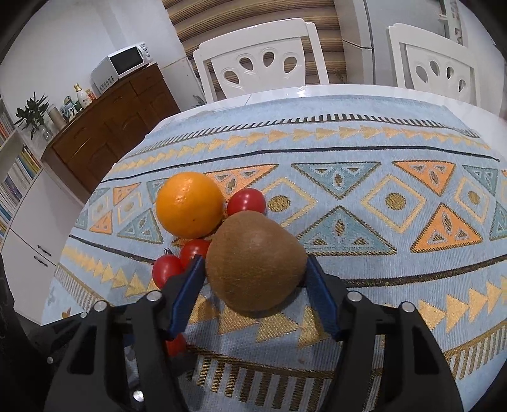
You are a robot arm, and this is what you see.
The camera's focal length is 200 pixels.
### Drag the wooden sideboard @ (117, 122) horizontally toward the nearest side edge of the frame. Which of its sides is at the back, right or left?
right

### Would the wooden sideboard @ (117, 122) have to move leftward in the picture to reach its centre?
no

